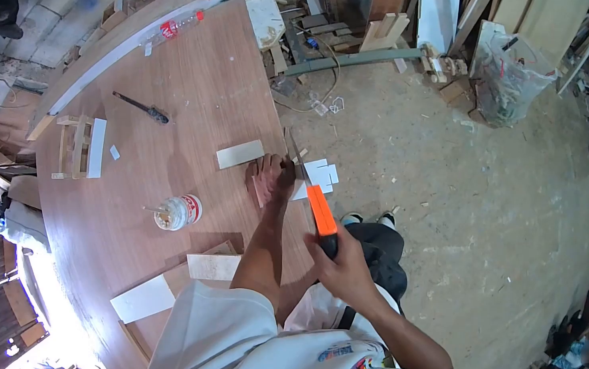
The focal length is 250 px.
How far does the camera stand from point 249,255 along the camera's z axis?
375 millimetres

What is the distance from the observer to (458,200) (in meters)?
1.334

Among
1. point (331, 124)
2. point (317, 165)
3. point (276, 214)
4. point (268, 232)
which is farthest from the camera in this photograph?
point (331, 124)

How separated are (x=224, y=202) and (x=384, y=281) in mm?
441

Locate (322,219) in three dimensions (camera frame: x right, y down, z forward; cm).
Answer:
(3.6, 4.5, 31.4)

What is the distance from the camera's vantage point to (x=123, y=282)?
2.204 ft

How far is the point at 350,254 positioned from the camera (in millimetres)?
294

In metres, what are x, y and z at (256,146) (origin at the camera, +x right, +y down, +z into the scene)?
(-0.094, -0.096, 0.599)

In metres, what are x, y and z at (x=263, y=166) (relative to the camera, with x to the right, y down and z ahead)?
(-0.073, -0.042, 0.566)

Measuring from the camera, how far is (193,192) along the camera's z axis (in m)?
0.631

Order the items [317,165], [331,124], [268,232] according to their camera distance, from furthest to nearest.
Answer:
[331,124] > [317,165] > [268,232]

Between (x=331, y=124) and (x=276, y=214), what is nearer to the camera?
(x=276, y=214)

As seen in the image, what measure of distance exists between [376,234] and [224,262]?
0.531 meters

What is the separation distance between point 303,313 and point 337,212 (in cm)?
94.7

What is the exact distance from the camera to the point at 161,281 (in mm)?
612

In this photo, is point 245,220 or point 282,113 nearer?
point 245,220

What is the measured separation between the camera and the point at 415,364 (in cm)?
27.2

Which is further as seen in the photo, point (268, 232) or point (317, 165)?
point (317, 165)

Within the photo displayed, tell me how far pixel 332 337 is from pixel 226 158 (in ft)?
1.551

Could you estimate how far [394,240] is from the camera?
78.6 cm

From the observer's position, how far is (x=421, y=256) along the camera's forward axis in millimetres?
1329

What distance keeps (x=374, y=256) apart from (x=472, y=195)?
4.147ft

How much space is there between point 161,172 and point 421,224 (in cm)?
136.6
